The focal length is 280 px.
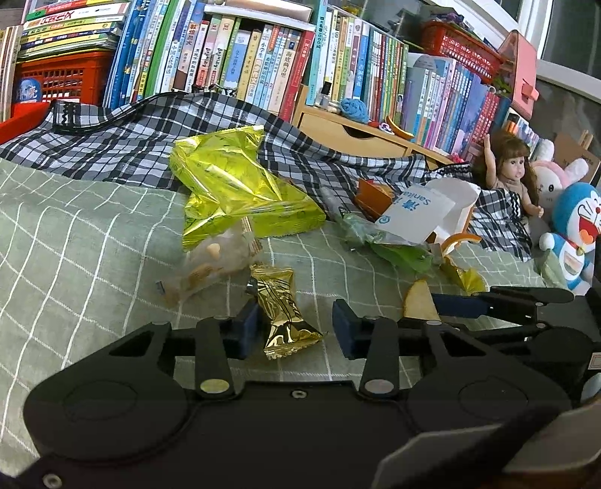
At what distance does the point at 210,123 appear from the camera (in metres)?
0.43

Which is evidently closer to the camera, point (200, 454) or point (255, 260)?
point (200, 454)

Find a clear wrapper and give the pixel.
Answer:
(210, 263)

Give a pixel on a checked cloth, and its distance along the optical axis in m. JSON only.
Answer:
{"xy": [75, 233], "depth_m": 0.149}

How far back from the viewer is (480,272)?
0.31m

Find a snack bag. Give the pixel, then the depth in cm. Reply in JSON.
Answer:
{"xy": [240, 187], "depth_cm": 24.9}

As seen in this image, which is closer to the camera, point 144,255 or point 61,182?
point 144,255

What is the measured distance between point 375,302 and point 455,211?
209 millimetres

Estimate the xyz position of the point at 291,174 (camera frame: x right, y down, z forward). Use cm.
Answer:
(-1.0, -8.9, 39.2)

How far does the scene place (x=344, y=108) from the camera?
19.61 inches

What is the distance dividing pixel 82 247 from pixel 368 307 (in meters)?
0.21

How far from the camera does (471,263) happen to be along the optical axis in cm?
32.3

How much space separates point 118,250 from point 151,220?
0.04 metres

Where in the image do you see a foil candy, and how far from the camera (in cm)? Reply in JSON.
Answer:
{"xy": [282, 312], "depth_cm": 15.1}

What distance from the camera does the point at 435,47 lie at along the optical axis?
488mm

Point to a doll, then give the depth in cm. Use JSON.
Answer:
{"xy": [506, 169], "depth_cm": 48.3}

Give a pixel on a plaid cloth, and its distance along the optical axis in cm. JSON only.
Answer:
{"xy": [124, 147], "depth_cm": 31.5}

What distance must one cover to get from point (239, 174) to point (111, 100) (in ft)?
1.13

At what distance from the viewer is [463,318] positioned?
0.23 metres

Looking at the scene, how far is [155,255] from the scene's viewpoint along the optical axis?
17.0cm

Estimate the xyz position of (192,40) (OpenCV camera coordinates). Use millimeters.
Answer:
(-185, -344, 376)

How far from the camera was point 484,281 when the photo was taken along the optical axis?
0.29m

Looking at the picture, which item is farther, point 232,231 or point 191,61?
point 191,61
